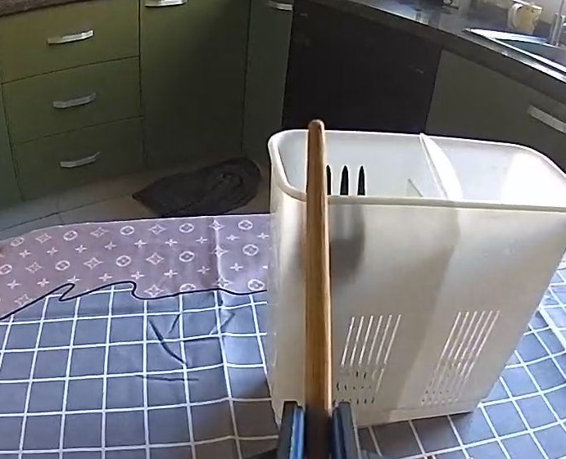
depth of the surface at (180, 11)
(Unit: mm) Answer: 1568
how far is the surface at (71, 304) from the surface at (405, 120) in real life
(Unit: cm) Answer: 101.6
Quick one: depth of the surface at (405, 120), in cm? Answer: 120.0
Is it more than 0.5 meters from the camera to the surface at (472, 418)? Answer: No
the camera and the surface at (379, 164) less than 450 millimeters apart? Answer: Yes
